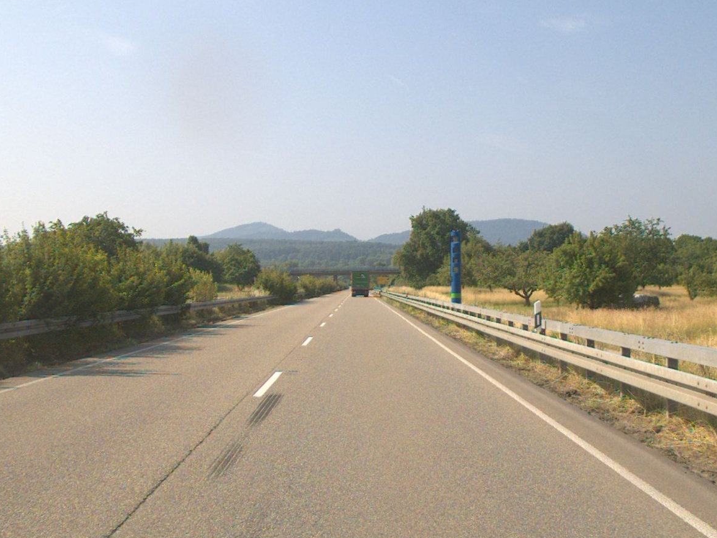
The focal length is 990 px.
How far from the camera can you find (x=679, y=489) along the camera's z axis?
7569 millimetres

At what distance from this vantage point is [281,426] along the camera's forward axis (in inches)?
424

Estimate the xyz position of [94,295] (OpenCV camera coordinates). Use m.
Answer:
(-6.20, 0.59, 23.39)

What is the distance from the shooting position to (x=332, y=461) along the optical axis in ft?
28.3

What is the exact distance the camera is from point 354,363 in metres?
19.7

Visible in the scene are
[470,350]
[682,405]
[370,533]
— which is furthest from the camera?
[470,350]

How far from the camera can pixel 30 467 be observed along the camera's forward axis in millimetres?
8293

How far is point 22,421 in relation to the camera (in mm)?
11128

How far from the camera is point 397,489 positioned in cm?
751

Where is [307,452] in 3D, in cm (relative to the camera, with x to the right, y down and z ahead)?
(-47, 161, 911)

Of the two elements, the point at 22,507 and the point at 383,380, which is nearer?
the point at 22,507

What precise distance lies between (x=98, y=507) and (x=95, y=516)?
23cm

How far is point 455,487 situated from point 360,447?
1.98m

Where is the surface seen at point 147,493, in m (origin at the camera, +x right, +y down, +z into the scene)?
(-1.56, 1.58, 7.33)

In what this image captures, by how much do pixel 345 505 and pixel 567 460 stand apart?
109 inches

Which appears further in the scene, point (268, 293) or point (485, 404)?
point (268, 293)

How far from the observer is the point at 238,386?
15.1m

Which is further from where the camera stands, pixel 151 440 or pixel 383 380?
pixel 383 380

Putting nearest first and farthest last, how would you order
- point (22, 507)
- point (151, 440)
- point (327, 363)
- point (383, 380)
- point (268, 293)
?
point (22, 507) → point (151, 440) → point (383, 380) → point (327, 363) → point (268, 293)

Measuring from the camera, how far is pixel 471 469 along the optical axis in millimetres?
8313

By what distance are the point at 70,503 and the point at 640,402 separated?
8123mm

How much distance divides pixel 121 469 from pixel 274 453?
1503 mm

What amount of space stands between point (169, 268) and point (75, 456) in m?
28.1
